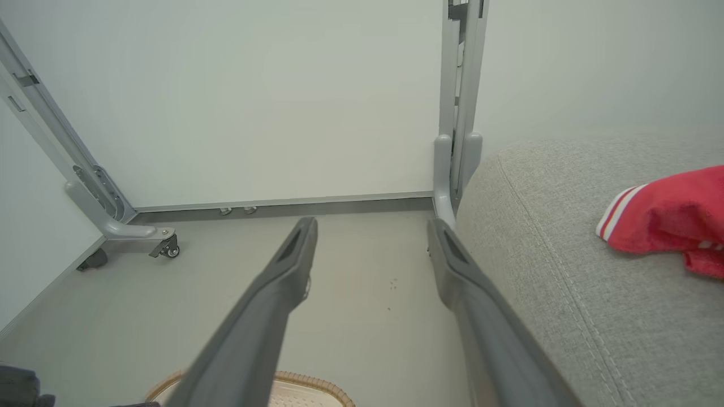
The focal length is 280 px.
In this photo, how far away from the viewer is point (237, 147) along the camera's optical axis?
70.7 cm

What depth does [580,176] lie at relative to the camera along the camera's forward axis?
275 mm

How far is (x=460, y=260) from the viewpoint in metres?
0.087

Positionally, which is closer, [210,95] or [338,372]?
[338,372]

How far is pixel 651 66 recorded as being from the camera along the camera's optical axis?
521mm

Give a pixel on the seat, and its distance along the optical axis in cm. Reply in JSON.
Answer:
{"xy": [565, 226], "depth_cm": 24.1}

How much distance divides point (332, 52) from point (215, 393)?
0.614 metres

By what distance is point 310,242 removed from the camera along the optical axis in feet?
0.330

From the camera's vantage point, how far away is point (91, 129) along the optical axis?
70.0cm

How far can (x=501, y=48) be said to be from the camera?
1.748ft

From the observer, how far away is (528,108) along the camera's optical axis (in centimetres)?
59.3

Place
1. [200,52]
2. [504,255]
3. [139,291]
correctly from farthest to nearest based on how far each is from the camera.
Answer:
1. [139,291]
2. [200,52]
3. [504,255]

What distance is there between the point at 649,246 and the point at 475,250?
166 mm

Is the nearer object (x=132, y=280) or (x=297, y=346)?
(x=297, y=346)

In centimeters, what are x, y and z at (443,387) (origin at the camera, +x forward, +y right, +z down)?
(44.1, 13.2, 30.0)

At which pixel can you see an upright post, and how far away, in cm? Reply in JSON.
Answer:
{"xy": [468, 98], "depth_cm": 59.5}

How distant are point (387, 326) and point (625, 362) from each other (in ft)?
1.377

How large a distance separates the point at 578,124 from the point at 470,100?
248 millimetres

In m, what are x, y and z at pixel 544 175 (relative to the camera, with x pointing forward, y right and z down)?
(0.298, 0.198, -0.029)
